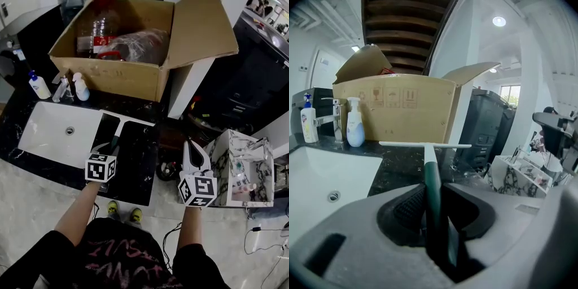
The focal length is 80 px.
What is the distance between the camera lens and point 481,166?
1.052m

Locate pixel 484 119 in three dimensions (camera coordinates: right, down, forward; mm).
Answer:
(519, -248, 776)

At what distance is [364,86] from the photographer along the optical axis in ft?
0.687

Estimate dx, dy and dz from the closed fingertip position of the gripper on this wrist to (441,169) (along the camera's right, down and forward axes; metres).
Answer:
(0.019, 0.022, 0.134)

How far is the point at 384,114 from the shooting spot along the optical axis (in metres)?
0.279

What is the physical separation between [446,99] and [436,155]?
214 mm

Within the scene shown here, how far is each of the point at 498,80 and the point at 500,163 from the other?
6.354 m

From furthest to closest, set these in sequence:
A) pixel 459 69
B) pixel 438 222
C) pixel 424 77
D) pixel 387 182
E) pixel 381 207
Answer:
pixel 459 69 → pixel 424 77 → pixel 387 182 → pixel 438 222 → pixel 381 207

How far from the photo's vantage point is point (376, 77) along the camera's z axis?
207 mm

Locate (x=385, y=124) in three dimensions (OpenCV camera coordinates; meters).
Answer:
(-0.187, -0.079, 0.302)

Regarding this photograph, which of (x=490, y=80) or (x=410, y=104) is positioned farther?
(x=490, y=80)

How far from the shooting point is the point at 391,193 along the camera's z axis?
76 millimetres

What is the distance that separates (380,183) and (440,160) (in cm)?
19.9

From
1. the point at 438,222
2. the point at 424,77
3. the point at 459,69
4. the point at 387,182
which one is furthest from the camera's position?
the point at 459,69

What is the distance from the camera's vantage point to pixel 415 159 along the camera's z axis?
0.864 ft

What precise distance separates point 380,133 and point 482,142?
941 mm

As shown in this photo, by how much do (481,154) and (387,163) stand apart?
999 millimetres

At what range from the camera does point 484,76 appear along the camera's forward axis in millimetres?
3967

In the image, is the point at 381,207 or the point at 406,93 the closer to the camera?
the point at 381,207

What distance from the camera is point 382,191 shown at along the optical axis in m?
0.136

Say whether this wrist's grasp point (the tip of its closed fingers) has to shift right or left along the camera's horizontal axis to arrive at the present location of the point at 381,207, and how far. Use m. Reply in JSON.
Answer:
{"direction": "left", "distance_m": 0.047}

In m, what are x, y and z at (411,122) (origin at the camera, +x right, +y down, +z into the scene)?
(-0.085, -0.085, 0.320)

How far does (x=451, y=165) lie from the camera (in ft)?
0.905

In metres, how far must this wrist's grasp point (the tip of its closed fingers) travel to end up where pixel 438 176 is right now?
0.009

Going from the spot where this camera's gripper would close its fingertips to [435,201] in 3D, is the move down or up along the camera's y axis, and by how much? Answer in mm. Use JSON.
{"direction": "down", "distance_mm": 18}

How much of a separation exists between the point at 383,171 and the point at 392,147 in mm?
141
